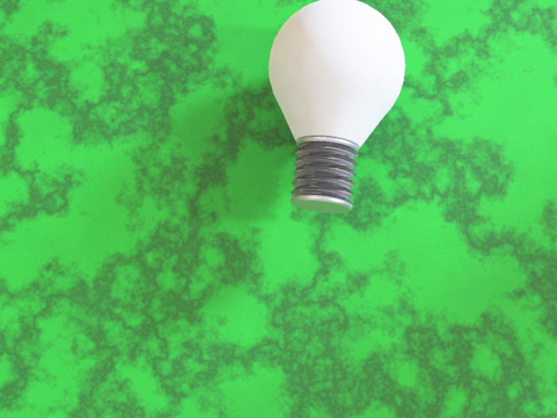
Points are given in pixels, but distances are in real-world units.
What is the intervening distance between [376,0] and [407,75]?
38 millimetres

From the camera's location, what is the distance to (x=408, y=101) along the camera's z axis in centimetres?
36.5

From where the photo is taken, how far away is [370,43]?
0.313 meters

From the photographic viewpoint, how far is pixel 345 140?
0.322 m

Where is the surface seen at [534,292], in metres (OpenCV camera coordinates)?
(0.109, 0.035, 0.349)

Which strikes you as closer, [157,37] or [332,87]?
[332,87]

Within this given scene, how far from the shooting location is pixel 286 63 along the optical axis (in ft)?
1.048

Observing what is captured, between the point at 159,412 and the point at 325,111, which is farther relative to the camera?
the point at 159,412

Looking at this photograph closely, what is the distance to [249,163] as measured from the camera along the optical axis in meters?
0.359

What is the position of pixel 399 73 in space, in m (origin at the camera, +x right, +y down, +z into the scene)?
(0.048, -0.054, 0.325)

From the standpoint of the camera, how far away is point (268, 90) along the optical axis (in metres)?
0.366

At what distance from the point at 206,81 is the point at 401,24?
0.302 ft

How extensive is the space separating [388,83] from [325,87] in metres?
0.026

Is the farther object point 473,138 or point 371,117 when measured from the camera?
point 473,138

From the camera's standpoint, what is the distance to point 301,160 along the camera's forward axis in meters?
0.325

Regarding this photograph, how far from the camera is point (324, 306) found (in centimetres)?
34.8

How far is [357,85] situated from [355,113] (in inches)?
0.44

